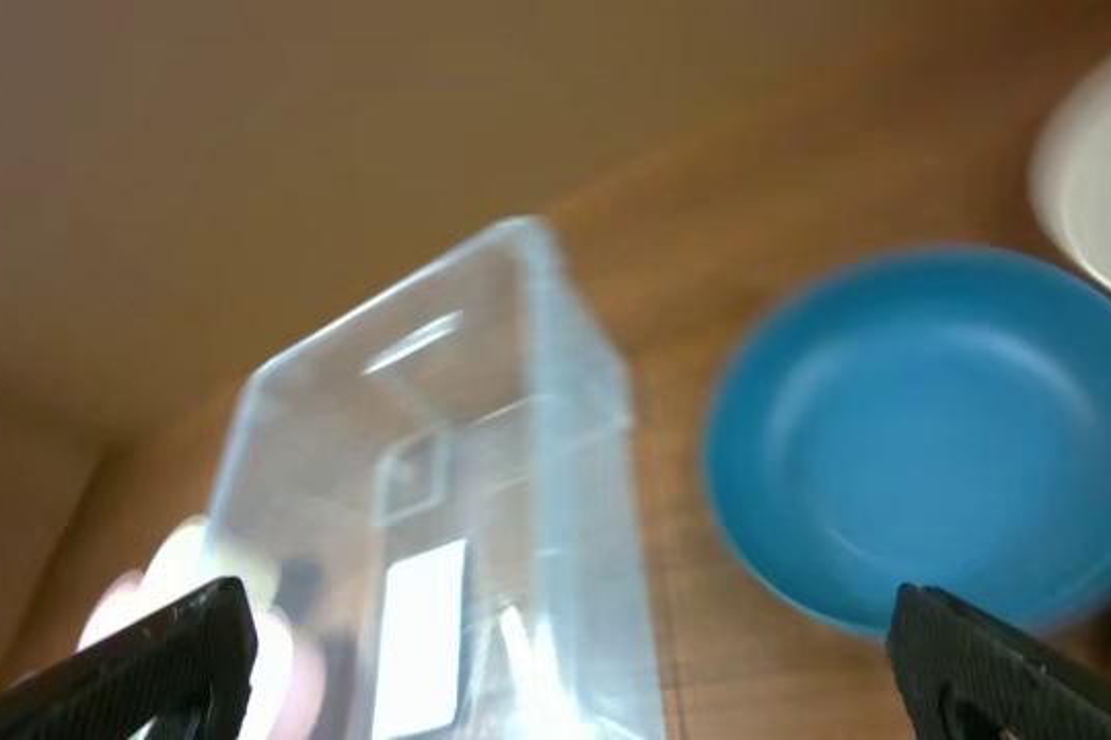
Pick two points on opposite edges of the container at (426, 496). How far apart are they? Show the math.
Real size ≈ 28.1 cm
Opposite edges: (211, 517), (631, 474)
Size in pixels = √((631 - 211)² + (517 - 474)²) = 422 px
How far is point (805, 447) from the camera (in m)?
0.38
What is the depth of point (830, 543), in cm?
34.2
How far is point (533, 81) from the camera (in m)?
0.58
